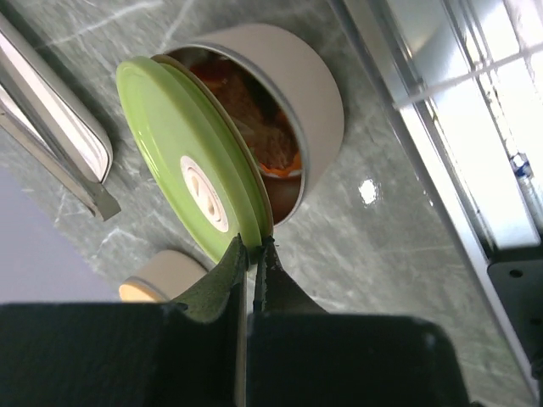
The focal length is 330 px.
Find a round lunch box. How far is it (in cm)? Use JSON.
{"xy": [232, 127], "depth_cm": 12.6}
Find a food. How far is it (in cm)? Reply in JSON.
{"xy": [260, 120], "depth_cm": 20.4}
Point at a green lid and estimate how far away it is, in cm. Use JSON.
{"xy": [159, 120], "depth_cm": 16.4}
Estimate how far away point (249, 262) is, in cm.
11.1
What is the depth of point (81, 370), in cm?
3.0
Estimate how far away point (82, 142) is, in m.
0.355
